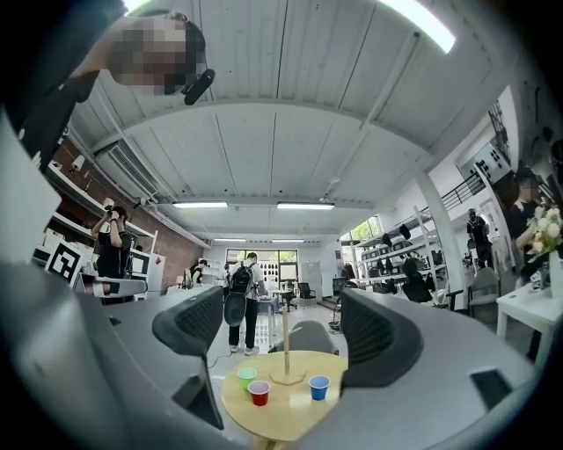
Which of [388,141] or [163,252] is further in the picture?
[163,252]

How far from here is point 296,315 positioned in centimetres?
383.7

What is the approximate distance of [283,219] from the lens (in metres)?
4.073

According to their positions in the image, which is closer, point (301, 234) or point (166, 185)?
point (166, 185)

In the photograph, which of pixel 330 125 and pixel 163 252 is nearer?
pixel 330 125

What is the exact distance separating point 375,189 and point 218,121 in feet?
10.734

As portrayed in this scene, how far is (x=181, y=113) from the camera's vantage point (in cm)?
103.6

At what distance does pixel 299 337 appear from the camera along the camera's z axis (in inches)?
36.85

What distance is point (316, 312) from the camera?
393.3 centimetres

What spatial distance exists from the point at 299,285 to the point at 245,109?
5669mm

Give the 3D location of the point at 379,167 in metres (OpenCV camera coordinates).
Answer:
(1.857, -1.031, 2.009)

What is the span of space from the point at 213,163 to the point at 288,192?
1.578 meters

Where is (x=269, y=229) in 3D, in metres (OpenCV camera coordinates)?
(-0.328, 0.235, 4.758)

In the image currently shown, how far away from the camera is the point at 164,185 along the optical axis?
221.2cm

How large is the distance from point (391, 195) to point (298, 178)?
2.157m

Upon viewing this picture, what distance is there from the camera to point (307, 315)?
3.737 metres

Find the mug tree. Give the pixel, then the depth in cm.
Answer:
[286, 347], 47.0 cm

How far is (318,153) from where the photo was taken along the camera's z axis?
1877 mm
